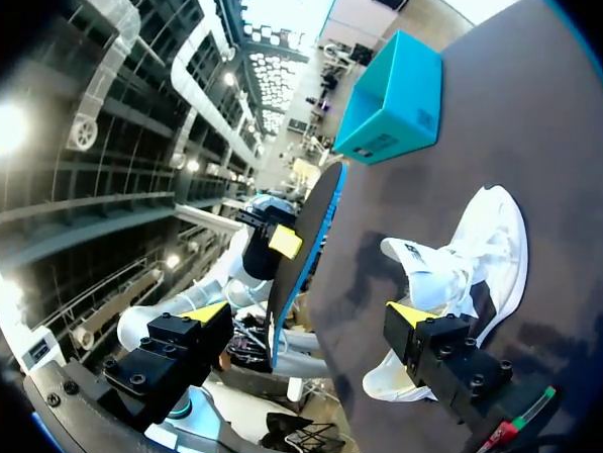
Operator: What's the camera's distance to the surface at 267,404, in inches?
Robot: about 81.2 in
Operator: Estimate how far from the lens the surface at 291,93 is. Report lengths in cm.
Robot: about 667.3 cm
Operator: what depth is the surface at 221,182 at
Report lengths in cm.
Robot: about 763.9 cm
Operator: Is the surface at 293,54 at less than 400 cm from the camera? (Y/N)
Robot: N
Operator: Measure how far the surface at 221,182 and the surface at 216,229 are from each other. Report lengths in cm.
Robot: about 217.9 cm
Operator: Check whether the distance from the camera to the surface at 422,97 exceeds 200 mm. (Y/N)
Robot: Y
